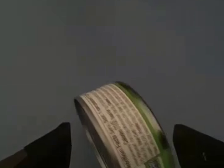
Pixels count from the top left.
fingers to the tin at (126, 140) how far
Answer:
about 0.3 cm
